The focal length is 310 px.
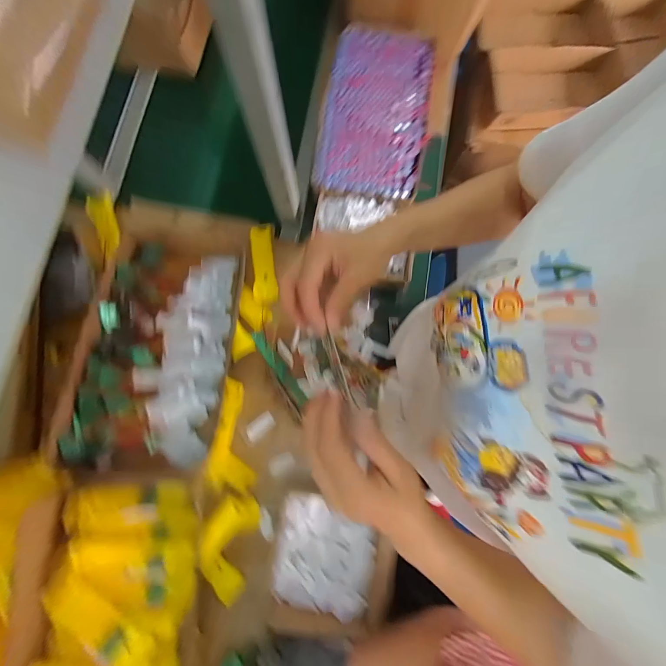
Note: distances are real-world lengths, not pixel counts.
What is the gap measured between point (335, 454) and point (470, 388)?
0.374 ft

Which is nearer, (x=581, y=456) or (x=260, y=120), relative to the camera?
(x=581, y=456)

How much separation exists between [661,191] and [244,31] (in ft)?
1.305

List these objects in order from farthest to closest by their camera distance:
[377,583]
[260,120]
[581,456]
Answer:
[377,583] → [260,120] → [581,456]

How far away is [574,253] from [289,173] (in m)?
0.444

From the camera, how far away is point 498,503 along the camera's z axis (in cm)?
20.5

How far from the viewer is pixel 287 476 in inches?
23.68

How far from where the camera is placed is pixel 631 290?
169 millimetres

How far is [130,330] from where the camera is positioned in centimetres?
53.5

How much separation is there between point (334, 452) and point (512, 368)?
0.141 meters

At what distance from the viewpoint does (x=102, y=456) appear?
1.514 ft

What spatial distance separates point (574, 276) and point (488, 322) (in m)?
0.058

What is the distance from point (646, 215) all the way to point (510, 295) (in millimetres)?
76

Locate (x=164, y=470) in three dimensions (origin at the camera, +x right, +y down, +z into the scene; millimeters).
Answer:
(-269, 219, 494)

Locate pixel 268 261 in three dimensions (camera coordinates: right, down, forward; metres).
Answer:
(-0.139, -0.155, 0.668)

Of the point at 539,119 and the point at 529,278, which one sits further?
the point at 539,119

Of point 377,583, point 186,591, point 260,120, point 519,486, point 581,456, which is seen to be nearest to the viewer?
point 581,456

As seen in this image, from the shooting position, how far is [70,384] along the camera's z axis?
49.3 cm

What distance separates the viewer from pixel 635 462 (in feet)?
0.515

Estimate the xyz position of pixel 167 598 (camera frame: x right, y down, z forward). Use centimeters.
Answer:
(-24.7, 39.6, 46.3)

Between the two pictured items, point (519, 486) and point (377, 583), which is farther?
point (377, 583)

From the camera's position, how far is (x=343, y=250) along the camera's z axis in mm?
286

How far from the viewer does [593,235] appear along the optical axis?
183 mm
